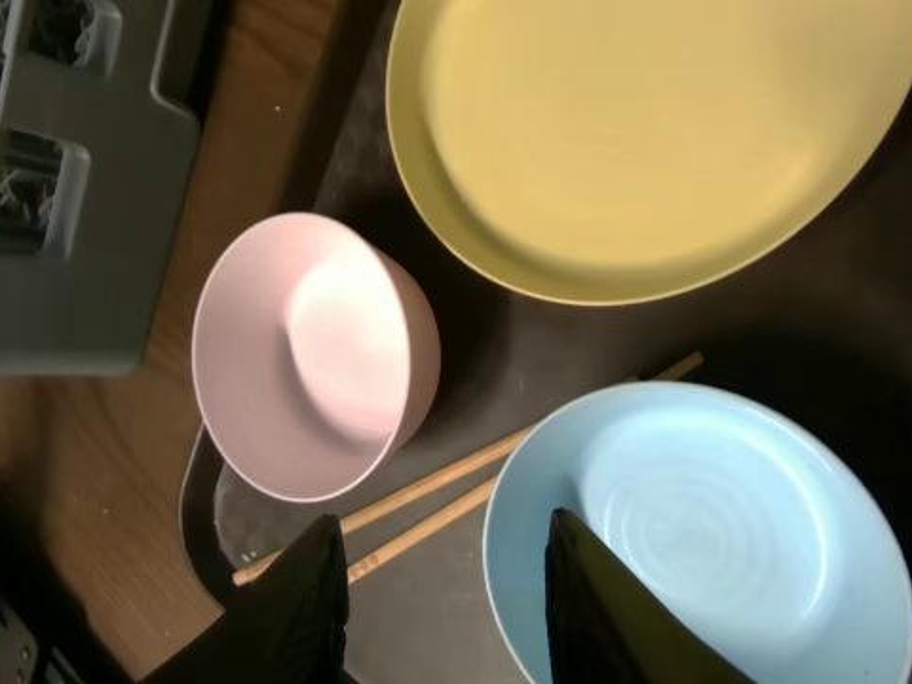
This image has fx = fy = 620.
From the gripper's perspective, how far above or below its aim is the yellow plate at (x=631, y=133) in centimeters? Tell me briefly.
4.6 centimetres up in the wrist view.
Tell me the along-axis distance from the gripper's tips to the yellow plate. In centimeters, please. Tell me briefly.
Roughly 16.9 centimetres.
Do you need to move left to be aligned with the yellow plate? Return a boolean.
false
